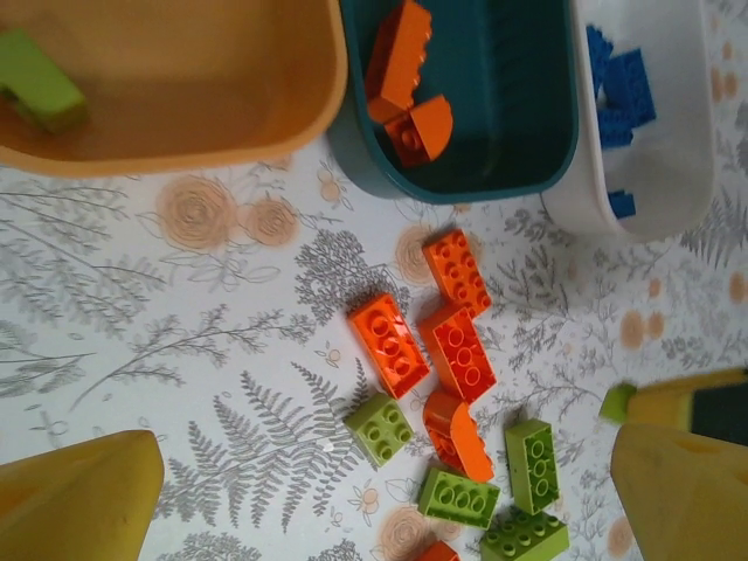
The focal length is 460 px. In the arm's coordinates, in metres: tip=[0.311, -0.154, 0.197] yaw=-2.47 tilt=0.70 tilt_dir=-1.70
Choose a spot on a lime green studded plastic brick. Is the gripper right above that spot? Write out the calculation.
Lime green studded plastic brick: at (458, 499)
Going straight down, the gripper lands at: (215, 349)
Offset right in the picture ≈ 0.169 m
Offset up in the picture ≈ -0.124 m
Picture right, in the arm's axes = (cos(yaw), sin(yaw)) = (cos(-2.47), sin(-2.47)) = (-0.783, -0.622)
Picture up, in the arm's axes = (-sin(yaw), cos(yaw)) = (0.622, -0.783)
Move = offset right · picture right + offset up · picture up = 0.169 · (-0.783, -0.622) + (-0.124) · (0.622, -0.783) = (-0.209, -0.008) m
Target = tip + move = (0.311, -0.154) + (-0.209, -0.008) = (0.102, -0.162) m
Length of the move = √((-0.209)² + (-0.008)²) = 0.209 m
Lined up (within 0.02 m)? 0.209 ≥ 0.02, so no
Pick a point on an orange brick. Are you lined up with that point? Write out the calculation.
Orange brick: at (380, 326)
Going straight down, the gripper lands at: (215, 349)
Offset right in the picture ≈ 0.100 m
Offset up in the picture ≈ 0.007 m
Picture right, in the arm's axes = (cos(yaw), sin(yaw)) = (cos(-2.47), sin(-2.47)) = (-0.783, -0.622)
Picture up, in the arm's axes = (-sin(yaw), cos(yaw)) = (0.622, -0.783)
Move = offset right · picture right + offset up · picture up = 0.100 · (-0.783, -0.622) + 0.007 · (0.622, -0.783) = (-0.074, -0.068) m
Target = tip + move = (0.311, -0.154) + (-0.074, -0.068) = (0.237, -0.222) m
Length of the move = √((-0.074)² + (-0.068)²) = 0.100 m
Lined up (within 0.02 m)? 0.100 ≥ 0.02, so no
